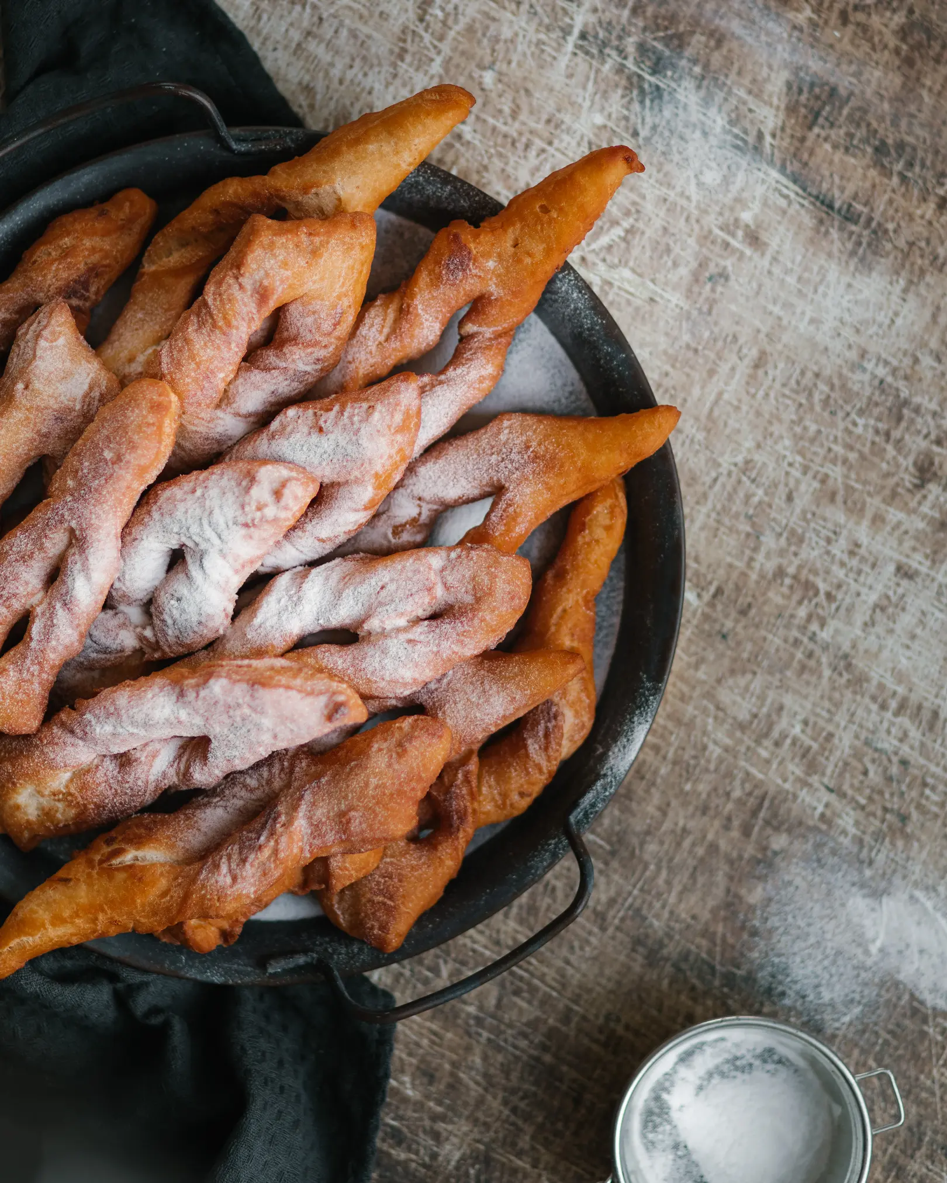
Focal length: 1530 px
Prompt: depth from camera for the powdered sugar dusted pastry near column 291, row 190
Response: 464 millimeters

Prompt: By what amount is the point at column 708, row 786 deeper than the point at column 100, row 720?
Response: 106 millimeters

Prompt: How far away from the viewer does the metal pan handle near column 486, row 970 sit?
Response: 479 millimeters

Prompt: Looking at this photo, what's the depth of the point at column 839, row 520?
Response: 552 millimeters

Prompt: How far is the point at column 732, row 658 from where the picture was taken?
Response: 552 millimeters

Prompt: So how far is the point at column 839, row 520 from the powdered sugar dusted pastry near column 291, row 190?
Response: 229 millimeters

